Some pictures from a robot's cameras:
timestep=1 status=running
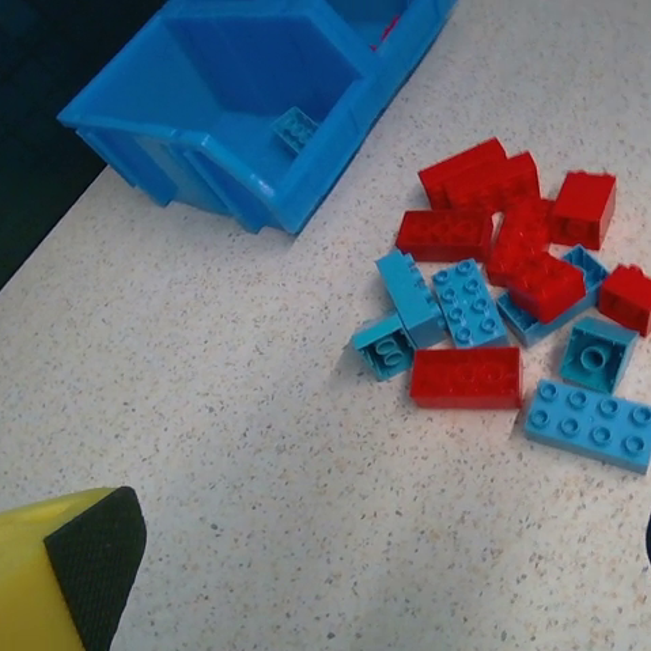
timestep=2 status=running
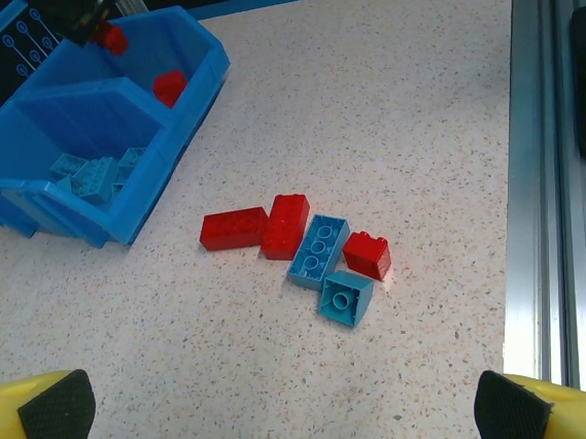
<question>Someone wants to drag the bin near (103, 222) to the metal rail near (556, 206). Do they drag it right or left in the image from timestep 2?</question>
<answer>right</answer>
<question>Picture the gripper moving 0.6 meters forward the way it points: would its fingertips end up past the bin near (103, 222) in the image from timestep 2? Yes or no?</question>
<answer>yes</answer>
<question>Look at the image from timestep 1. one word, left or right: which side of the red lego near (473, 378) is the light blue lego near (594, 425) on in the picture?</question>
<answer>right</answer>
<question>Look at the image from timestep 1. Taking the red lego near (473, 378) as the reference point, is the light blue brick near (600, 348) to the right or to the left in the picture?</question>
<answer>right</answer>
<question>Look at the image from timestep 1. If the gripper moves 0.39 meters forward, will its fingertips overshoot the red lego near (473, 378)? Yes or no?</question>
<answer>yes</answer>
